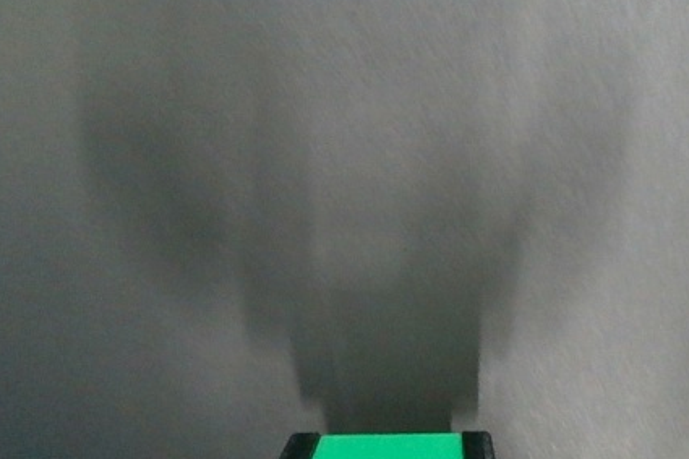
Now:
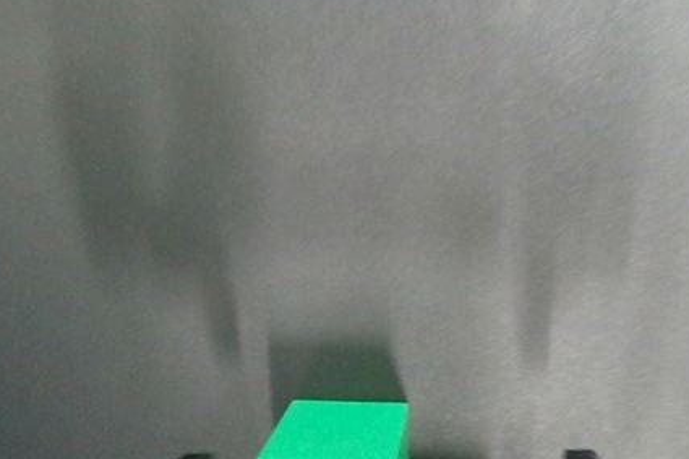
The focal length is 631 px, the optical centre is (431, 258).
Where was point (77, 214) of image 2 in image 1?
[171, 233]
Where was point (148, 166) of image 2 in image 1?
[246, 184]
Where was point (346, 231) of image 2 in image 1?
[453, 253]
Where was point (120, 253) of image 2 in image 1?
[215, 274]
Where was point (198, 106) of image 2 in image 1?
[301, 121]
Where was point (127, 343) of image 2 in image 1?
[219, 366]
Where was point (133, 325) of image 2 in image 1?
[227, 348]
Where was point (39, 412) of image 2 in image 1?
[128, 435]
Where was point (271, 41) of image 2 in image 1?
[380, 53]
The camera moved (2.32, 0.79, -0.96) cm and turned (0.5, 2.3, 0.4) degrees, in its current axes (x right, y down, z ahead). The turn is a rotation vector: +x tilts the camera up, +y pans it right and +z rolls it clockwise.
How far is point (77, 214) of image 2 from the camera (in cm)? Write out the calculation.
Same point in image 1: (171, 233)
Lens distortion: small
Corrected for the turn = (171, 233) rotated by (-0.5, -2.3, -0.4) degrees = (141, 240)
Parallax in x = 141 - 77 = 64 px
Pixels from centre = 141 - 431 = -290 px
Depth = (focal length * move right - pixels from centre * move ahead) / parallax = (631 * 2.32 - (-290) * (-0.96)) / 64 = (1463.92 - 278.4) / 64 = 1185.52 / 64 = 18.5 cm
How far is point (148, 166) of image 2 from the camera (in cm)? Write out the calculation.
Same point in image 1: (246, 184)
Lens distortion: small
Corrected for the turn = (246, 184) rotated by (-0.5, -2.3, -0.4) degrees = (218, 190)
Parallax in x = 218 - 148 = 70 px
Pixels from centre = 218 - 431 = -213 px
Depth = (focal length * move right - pixels from centre * move ahead) / parallax = (631 * 2.32 - (-213) * (-0.96)) / 70 = (1463.92 - 204.48) / 70 = 1259.44 / 70 = 18.0 cm
